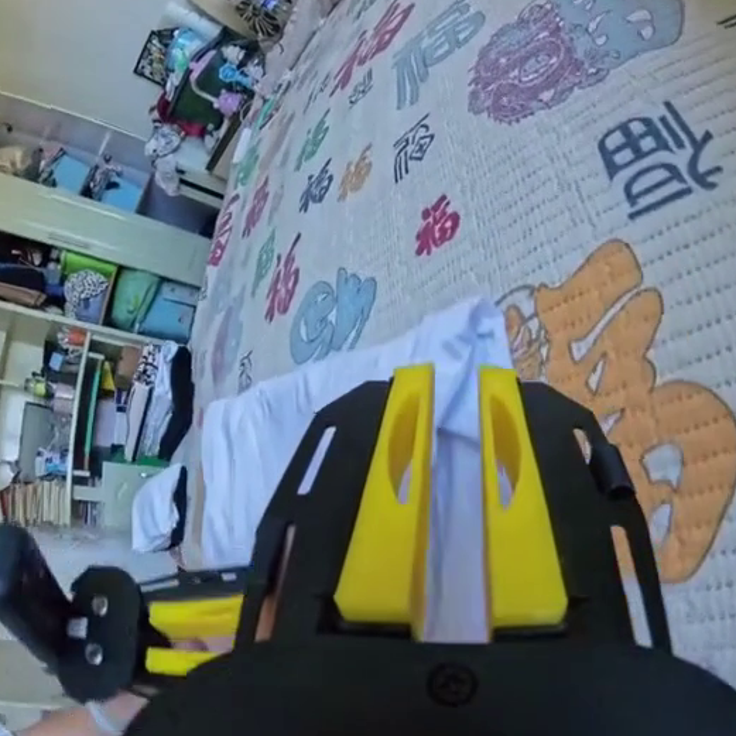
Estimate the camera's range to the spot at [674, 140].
~139 mm
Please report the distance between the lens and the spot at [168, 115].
~1647 mm
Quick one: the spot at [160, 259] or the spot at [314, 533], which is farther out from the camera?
the spot at [160, 259]
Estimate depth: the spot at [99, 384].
~2134 mm
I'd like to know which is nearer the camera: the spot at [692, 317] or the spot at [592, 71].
the spot at [692, 317]
